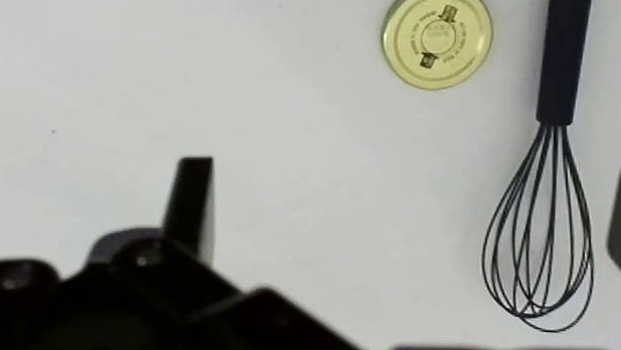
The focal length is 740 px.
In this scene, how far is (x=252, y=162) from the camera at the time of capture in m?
0.47

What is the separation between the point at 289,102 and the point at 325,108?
2.3cm

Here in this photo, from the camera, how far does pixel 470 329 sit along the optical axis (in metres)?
0.55

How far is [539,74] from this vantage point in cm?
47.0

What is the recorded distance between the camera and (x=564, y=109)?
45.4cm

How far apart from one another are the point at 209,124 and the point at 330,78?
0.264 feet

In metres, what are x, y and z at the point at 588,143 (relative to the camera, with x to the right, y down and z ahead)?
(0.184, -0.022, 0.495)

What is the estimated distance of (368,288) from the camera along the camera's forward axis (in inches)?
20.70

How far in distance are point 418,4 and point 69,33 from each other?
0.21 metres

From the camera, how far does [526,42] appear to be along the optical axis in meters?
0.46

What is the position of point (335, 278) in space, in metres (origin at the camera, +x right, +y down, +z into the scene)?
(0.017, 0.070, 0.519)

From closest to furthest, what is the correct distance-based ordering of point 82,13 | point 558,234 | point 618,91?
1. point 82,13
2. point 618,91
3. point 558,234

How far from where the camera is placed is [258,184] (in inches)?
18.90

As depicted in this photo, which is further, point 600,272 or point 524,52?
point 600,272

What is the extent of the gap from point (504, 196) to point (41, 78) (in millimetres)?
309

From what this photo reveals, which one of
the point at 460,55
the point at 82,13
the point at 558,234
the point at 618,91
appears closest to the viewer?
the point at 82,13

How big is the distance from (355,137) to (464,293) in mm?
148

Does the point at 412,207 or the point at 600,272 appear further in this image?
the point at 600,272

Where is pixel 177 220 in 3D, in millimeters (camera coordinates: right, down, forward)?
(-23, 8, 128)

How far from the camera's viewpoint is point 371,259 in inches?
20.31

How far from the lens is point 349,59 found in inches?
17.75

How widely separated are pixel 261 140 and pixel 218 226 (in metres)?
0.07

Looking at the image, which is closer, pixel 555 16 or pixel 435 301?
pixel 555 16
